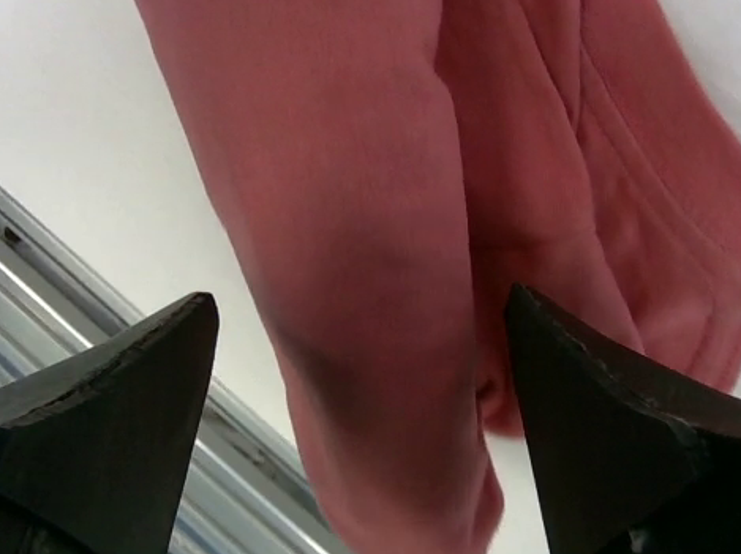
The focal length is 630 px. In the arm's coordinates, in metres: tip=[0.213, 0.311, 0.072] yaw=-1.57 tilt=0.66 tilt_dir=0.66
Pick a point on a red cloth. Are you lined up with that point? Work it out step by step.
Red cloth: pixel (440, 100)
Going straight down, the gripper lands at: (360, 303)
Error right in the picture ≈ 0.018 m
Error up in the picture ≈ 0.049 m
Picture right, in the arm's axes = (cos(yaw), sin(yaw)) = (cos(-1.57), sin(-1.57)) = (0.001, -1.000)
Picture up, in the arm's axes = (-sin(yaw), cos(yaw)) = (1.000, 0.001)
Move = error right × picture right + error up × picture up = 0.018 × (0.001, -1.000) + 0.049 × (1.000, 0.001) = (0.049, -0.018) m
Target = tip + move = (0.213, 0.311) + (0.049, -0.018) = (0.262, 0.293) m
Distance to move = √(0.049² + (-0.018)²) = 0.052 m
Lined up (within 0.02 m)? 0.052 ≥ 0.02, so no
